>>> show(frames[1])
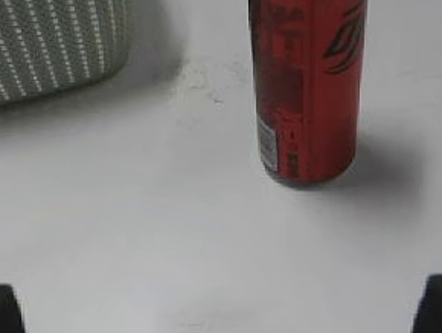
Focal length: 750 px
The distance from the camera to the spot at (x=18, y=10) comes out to 39.4 cm.
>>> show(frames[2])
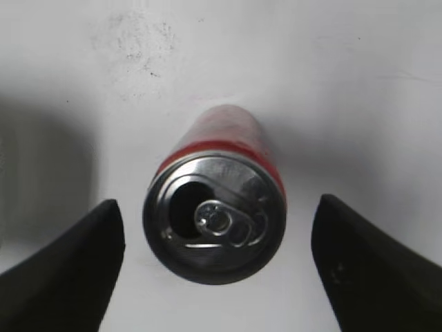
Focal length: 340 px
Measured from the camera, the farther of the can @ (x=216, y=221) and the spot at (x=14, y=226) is the spot at (x=14, y=226).
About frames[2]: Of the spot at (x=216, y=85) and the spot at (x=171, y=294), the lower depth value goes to the spot at (x=216, y=85).
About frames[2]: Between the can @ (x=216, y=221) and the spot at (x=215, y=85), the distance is 14.7 cm.
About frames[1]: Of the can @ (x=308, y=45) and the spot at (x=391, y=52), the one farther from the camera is the spot at (x=391, y=52).
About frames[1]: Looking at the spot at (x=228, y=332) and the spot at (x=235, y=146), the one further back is the spot at (x=235, y=146).
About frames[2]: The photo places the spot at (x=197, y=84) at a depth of 25.2 cm.
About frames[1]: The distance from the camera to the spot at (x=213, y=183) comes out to 41.1 cm.
